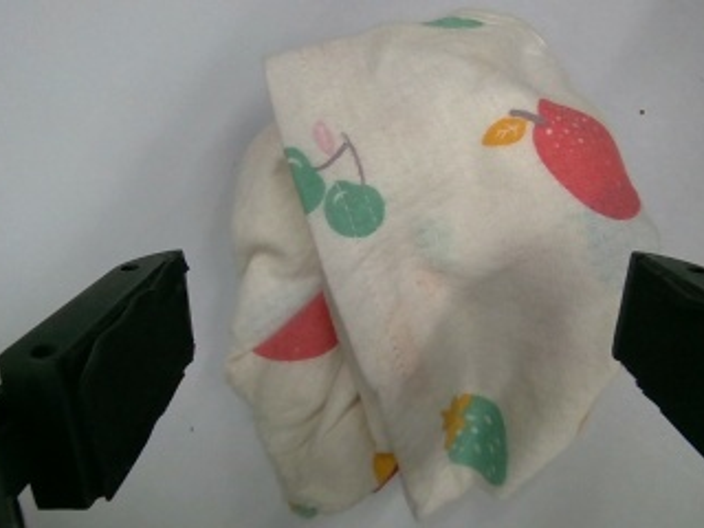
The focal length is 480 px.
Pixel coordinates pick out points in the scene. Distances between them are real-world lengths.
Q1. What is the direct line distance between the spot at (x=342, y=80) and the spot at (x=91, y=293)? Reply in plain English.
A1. Roughly 7.4 centimetres in a straight line.

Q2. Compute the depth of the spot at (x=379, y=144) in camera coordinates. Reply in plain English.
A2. About 11.3 centimetres.

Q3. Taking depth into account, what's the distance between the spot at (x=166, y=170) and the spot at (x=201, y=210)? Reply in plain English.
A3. Just about 1.8 centimetres.

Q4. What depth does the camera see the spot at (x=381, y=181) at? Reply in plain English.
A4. Maybe 11.4 centimetres.

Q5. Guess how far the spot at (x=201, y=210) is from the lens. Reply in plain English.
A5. Roughly 16.3 centimetres.

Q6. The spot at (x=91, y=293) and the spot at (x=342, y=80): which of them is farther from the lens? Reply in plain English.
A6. The spot at (x=342, y=80) is more distant.

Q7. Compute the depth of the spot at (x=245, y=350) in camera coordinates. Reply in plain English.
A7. The depth is 13.5 centimetres.

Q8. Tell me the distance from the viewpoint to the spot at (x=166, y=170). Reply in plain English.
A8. Roughly 16.4 centimetres.

